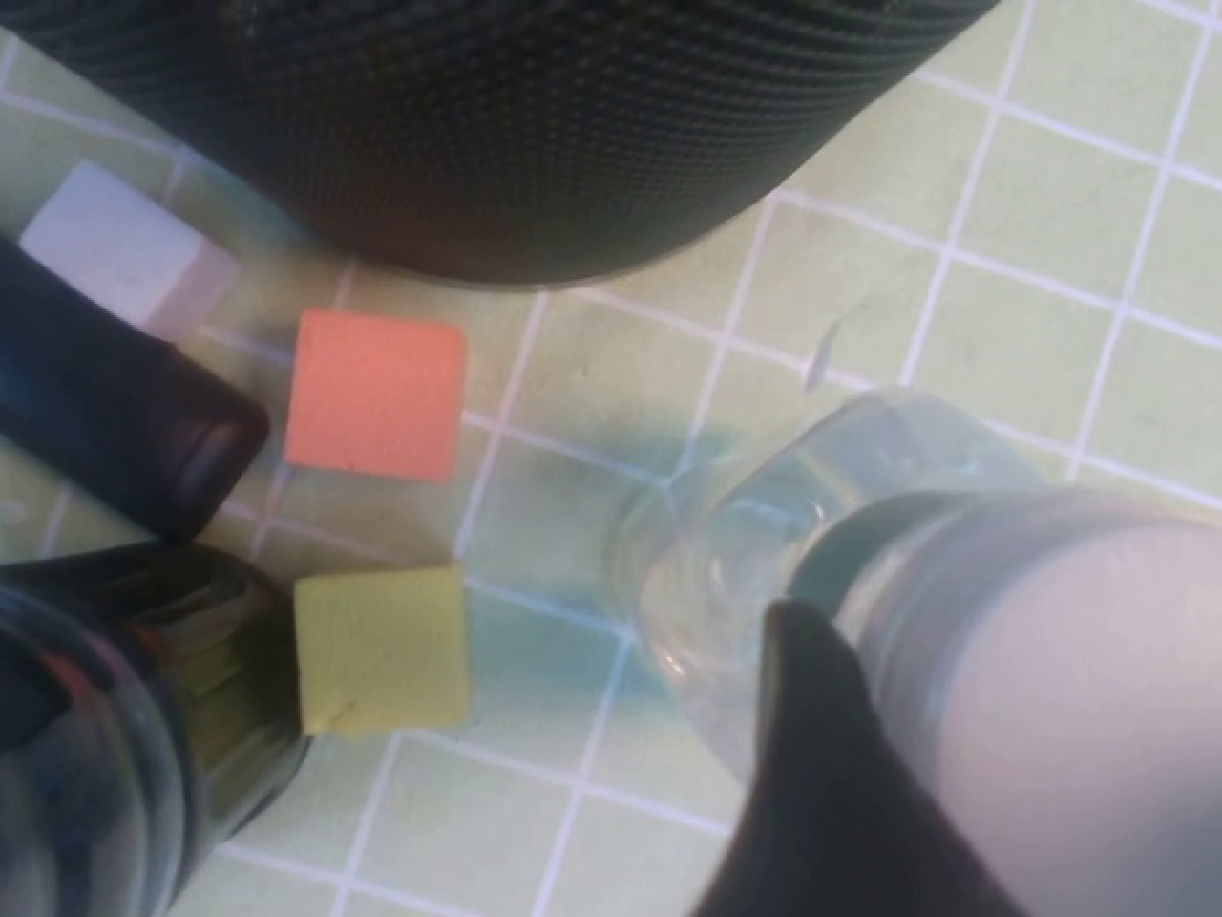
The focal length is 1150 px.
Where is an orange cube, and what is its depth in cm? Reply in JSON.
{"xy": [377, 394], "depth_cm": 26.3}
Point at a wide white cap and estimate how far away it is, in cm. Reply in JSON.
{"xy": [1110, 705], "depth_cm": 8.8}
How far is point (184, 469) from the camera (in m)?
0.28
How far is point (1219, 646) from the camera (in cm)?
9.0
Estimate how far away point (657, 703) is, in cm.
30.0
